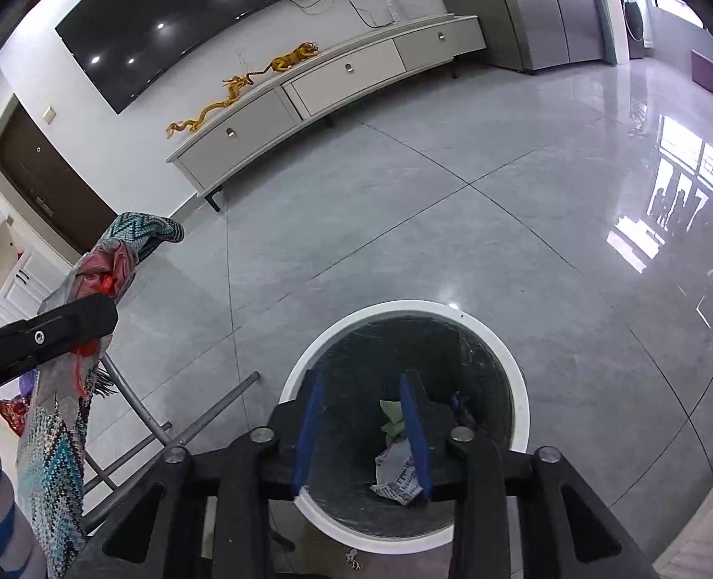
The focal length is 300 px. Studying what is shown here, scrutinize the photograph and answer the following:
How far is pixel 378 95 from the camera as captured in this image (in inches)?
58.91

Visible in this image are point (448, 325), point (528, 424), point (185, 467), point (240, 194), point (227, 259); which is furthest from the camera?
point (240, 194)

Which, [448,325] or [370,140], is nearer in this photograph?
[448,325]

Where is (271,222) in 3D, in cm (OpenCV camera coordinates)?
(-32.5, -25.7, 107.6)

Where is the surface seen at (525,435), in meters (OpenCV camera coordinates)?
(0.140, 0.119, 0.193)

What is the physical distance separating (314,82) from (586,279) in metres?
1.353

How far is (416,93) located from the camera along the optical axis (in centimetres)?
132.9

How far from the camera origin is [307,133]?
1505 mm

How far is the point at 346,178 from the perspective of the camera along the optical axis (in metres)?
1.042

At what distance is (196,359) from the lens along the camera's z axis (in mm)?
824

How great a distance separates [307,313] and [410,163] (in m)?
0.619

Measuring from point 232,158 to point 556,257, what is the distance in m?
1.385

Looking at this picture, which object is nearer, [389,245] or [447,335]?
[447,335]

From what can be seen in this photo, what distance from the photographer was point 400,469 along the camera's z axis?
0.351 m

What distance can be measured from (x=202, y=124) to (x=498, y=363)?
5.230ft

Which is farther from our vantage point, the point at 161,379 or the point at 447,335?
the point at 161,379

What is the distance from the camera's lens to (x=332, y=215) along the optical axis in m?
0.935

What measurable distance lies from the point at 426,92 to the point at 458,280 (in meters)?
1.273

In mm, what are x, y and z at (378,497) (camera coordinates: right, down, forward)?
(27, 260, 302)

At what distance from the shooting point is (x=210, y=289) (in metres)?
1.004

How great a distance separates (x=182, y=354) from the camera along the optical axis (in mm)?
867

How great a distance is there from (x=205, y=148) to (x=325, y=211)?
2.488ft

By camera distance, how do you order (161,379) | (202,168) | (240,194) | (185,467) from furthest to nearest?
(240,194)
(202,168)
(161,379)
(185,467)
